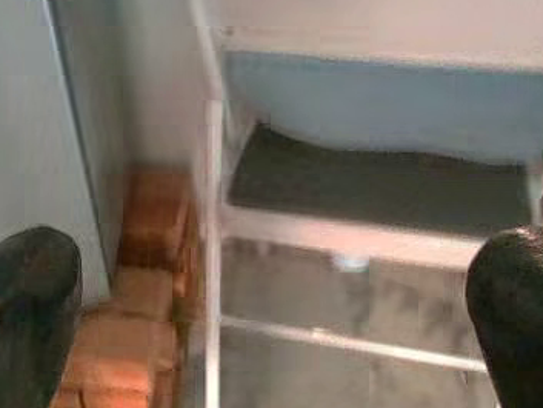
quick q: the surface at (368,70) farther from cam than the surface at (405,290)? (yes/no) no
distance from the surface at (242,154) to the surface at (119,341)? 12.2 in
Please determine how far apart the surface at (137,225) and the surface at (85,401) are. 12.1 in
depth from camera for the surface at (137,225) 41.0 in
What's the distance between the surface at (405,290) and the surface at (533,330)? 44.3 in
